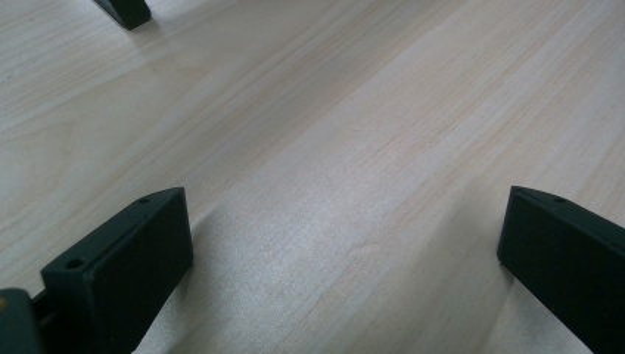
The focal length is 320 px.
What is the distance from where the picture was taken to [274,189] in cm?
15.2

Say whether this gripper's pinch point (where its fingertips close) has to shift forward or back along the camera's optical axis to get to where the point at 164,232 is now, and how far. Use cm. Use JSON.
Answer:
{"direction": "back", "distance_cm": 2.9}

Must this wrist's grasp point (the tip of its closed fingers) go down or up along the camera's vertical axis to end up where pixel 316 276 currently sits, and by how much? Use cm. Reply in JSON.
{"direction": "down", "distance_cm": 3.5}

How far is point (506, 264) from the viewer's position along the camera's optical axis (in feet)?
0.380

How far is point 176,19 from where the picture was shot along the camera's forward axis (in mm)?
213

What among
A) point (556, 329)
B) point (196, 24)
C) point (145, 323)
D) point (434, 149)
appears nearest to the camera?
point (145, 323)

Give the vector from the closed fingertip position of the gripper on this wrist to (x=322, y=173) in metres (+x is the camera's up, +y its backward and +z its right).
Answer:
(0.008, -0.043, -0.005)

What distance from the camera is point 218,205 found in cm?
14.8

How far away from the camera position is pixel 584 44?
0.632 feet

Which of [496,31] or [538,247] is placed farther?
[496,31]

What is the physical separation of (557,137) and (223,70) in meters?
0.186

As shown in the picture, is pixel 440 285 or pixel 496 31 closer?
pixel 440 285

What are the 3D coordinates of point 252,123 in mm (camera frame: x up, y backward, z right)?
(28, -171, -31)

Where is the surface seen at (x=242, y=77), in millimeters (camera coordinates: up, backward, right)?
(58, -187, -40)

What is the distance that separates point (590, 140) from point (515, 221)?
110 mm

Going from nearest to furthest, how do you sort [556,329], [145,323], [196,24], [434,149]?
[145,323] < [556,329] < [434,149] < [196,24]

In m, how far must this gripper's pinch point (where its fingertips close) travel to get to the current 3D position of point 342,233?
0.034

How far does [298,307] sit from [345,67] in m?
0.135

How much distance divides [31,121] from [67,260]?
16.5cm

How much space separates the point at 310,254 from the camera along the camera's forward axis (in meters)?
0.137

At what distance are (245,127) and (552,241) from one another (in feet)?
0.452

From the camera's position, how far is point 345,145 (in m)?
0.163

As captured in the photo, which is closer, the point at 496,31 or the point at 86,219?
the point at 86,219

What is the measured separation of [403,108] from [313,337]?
0.121m

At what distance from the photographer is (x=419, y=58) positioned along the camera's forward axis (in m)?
0.191

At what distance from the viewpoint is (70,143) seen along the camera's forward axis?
0.168 m

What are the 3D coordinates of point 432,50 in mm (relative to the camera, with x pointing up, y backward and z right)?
(76, -194, 74)
